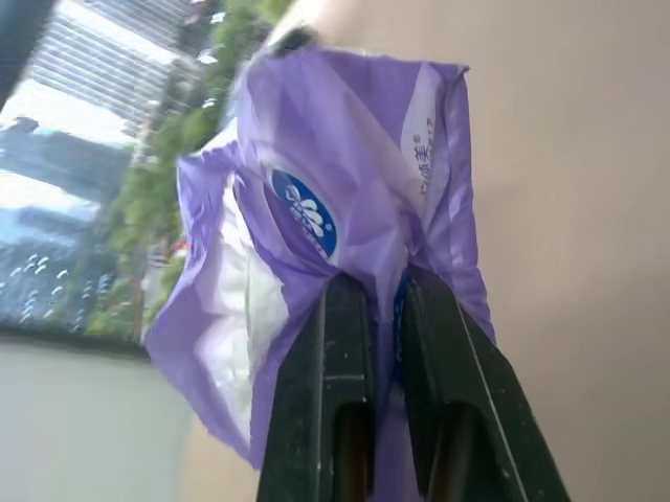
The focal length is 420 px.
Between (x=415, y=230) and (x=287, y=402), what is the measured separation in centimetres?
4.8

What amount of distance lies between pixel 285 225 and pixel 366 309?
3.4 cm

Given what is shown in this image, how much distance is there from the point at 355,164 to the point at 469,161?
0.135 ft

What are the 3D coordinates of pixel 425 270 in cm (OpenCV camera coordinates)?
(1.9, 0.4, 8.8)

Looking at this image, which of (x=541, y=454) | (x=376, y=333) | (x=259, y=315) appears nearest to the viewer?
(x=541, y=454)

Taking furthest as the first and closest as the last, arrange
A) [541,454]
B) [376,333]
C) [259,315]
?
1. [259,315]
2. [376,333]
3. [541,454]

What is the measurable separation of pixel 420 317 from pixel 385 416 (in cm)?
2.3

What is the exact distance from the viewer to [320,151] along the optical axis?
0.087 metres

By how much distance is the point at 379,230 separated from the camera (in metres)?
0.082

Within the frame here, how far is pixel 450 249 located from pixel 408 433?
0.042m

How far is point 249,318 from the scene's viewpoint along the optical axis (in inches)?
4.51

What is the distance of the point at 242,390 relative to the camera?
122 mm

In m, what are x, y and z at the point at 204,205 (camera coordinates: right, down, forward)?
(-0.048, -0.018, 0.153)

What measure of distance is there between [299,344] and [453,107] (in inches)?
2.77

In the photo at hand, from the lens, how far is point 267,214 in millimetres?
103

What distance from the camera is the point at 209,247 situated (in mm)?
145

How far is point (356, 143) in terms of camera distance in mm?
84

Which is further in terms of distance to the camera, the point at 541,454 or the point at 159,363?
the point at 159,363

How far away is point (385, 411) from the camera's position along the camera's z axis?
0.080 m

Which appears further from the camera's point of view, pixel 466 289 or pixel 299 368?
pixel 466 289

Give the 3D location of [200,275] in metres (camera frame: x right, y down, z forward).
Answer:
(-0.047, 0.008, 0.145)

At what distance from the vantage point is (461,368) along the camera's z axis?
64 mm

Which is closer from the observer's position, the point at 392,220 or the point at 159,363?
the point at 392,220
